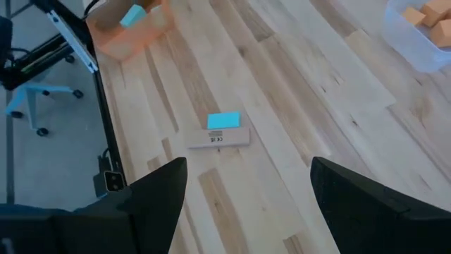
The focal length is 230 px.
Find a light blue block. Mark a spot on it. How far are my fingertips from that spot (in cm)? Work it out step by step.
Where the fingertips would meet: pixel (249, 167), depth ≈ 10.9 cm
Light blue block: pixel (221, 120), depth ≈ 42.7 cm
Forward = object depth − fingertip depth = 42.7 − 10.9 = 31.8 cm
Right of the fingertips ≈ -2.1 cm
Down from the fingertips ≈ -3.4 cm
Distance = √(forward² + right² + down²) = √(31.8² + (-2.1)² + (-3.4)²) = 32.1 cm
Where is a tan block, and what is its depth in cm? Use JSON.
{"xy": [435, 13], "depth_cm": 35.7}
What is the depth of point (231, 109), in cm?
44.3
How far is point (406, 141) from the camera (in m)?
0.341
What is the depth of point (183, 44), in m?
0.535
